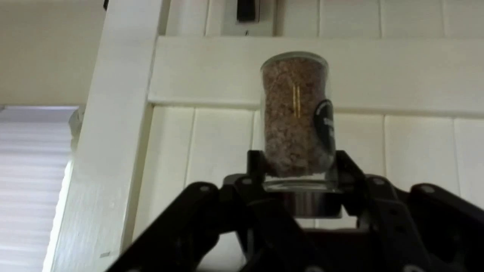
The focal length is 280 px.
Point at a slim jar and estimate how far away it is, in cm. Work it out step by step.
Position in the image: (296, 106)
Endpoints: (292, 51), (301, 189)
Apparent size = √((301 − 292)² + (189 − 51)²) = 138 px
Physical size ≈ 7.9 cm
Distance from the camera = focal length × physical size ÷ apparent size = 280 × 7.9 ÷ 138 = 16.0 cm
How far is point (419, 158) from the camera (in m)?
0.345
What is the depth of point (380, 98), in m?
0.350
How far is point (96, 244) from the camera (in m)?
0.345
